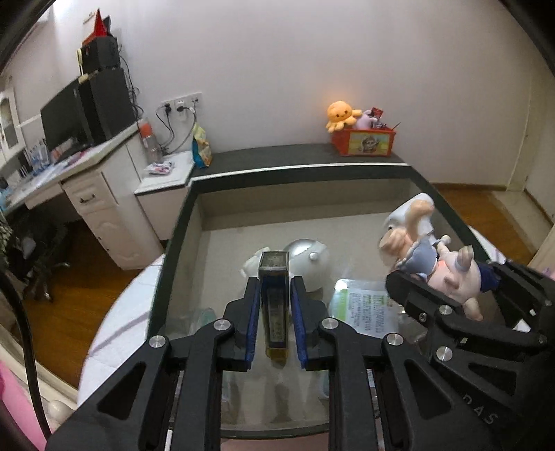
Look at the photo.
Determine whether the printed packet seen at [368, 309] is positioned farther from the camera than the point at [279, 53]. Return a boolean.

False

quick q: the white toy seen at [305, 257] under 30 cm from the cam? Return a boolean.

True

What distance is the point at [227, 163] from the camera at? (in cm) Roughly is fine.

Approx. 105 cm.

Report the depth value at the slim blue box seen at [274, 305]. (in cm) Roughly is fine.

Approx. 11 cm.

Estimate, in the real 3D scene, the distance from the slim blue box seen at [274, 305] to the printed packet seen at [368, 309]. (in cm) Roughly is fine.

Approx. 7 cm.

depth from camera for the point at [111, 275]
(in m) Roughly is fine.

Approx. 1.04 m.

